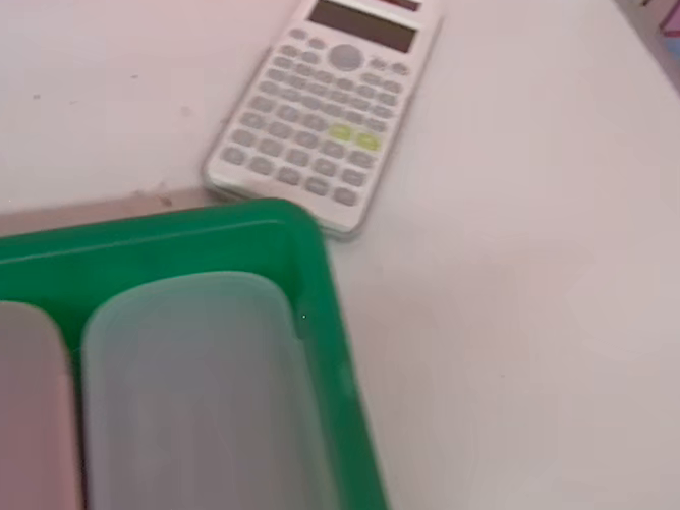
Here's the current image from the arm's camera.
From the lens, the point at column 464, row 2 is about 43.1 centimeters away.
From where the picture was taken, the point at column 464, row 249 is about 33.3 centimeters away.
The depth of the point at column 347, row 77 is 36.6 centimeters.
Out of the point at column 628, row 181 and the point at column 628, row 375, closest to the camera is the point at column 628, row 375.
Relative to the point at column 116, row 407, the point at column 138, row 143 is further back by 11.4 centimeters.
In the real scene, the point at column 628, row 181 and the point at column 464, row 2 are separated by 15.1 centimeters, point to point.
